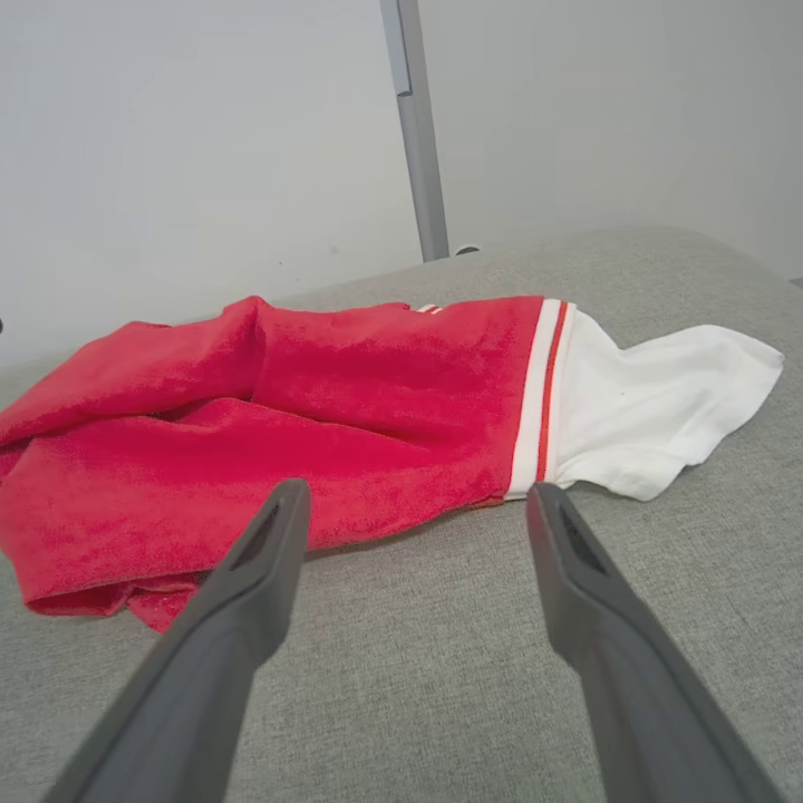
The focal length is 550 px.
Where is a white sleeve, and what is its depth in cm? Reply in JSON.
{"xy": [658, 397], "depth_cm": 25.9}
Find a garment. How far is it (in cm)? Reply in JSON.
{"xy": [429, 405], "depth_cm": 25.8}
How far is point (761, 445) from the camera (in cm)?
25.2
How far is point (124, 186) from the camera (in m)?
0.568
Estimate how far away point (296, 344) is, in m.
0.249
